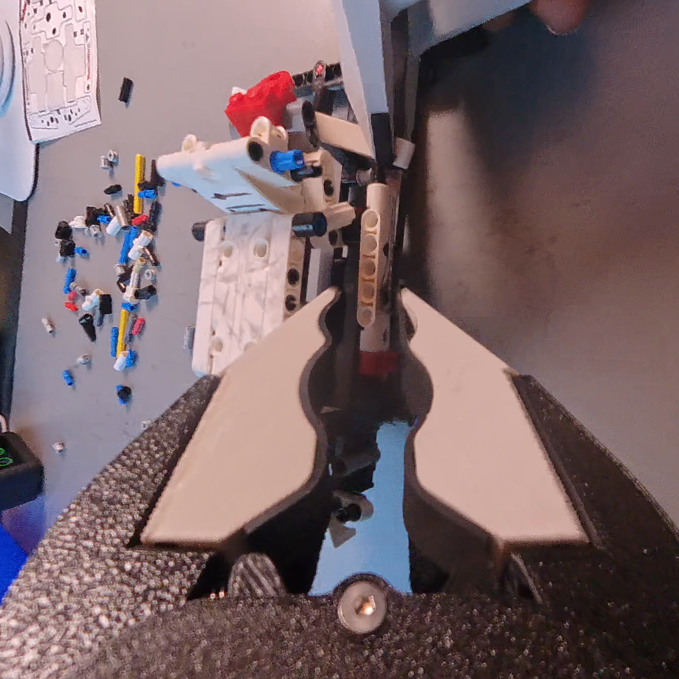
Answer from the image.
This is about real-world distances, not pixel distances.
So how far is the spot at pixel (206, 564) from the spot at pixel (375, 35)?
They're about 5.2 in apart.

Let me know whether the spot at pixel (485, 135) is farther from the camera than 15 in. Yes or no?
No

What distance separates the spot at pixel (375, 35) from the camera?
About 4.6 in.

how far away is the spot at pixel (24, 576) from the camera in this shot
About 2.5 in.

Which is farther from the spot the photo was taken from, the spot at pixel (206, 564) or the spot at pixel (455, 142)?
Probably the spot at pixel (455, 142).

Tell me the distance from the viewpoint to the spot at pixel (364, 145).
5.5 in or so.

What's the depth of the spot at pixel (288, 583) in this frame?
Close to 7.9 in.

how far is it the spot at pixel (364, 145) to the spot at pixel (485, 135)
Just about 2.5 in.

